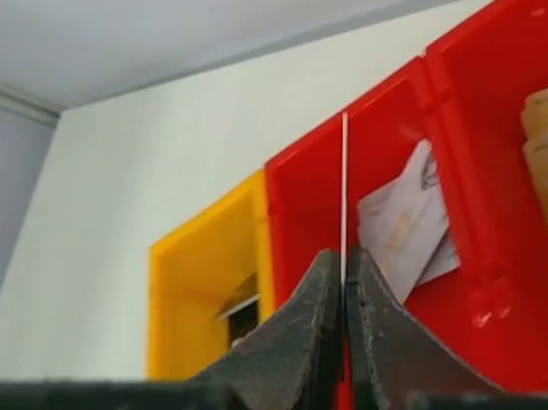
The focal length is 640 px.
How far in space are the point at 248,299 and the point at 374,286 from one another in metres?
0.321

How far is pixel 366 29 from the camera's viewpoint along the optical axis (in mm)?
466

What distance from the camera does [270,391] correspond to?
7.2cm

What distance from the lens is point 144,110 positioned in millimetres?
724

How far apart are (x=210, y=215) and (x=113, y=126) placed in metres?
0.411

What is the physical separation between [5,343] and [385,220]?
24.44 inches

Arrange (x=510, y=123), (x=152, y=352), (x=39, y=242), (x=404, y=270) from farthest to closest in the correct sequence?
(x=39, y=242)
(x=152, y=352)
(x=404, y=270)
(x=510, y=123)

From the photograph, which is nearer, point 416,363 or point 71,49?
point 416,363

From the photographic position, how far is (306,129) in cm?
48.8

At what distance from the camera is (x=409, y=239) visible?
1.103 feet

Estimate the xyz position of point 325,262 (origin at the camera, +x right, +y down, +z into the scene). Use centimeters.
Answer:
(1.1, 1.2, 13.2)

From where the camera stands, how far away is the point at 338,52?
485 millimetres

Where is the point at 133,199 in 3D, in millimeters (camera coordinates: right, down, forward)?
(-141, -7, 675)

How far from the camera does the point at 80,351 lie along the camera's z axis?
660 mm

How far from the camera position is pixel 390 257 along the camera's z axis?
1.131 feet

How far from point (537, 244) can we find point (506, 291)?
0.047 m

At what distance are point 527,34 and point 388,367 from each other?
24.7 cm

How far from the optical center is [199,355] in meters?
0.424

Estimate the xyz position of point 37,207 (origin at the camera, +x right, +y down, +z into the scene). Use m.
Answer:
(-0.307, 0.002, 0.883)

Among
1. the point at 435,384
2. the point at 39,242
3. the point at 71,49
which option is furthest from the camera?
the point at 39,242

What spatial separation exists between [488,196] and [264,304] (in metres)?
0.139

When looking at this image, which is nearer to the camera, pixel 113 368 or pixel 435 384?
pixel 435 384

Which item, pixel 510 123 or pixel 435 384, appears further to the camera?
pixel 510 123
